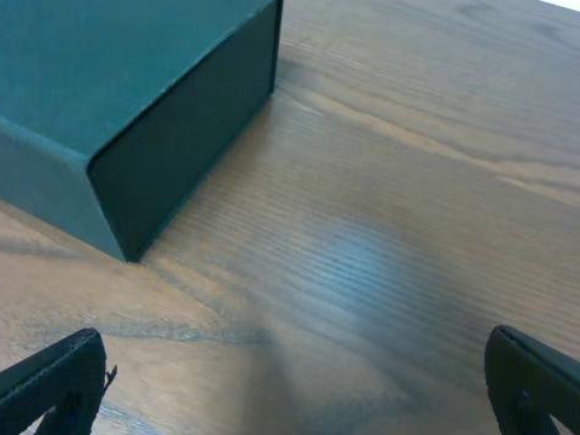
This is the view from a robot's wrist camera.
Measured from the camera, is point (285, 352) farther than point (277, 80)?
no
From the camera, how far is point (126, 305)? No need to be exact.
Relative to the camera, point (126, 305) sits at a depth of 21 centimeters.
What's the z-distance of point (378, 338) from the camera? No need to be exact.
The depth of point (378, 338) is 21 centimeters.
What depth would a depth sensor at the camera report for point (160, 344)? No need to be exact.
Looking through the camera, point (160, 344) is about 20 centimeters away.
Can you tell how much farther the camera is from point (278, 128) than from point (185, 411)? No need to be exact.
In this image, point (278, 128) is behind point (185, 411) by roughly 11 centimeters.
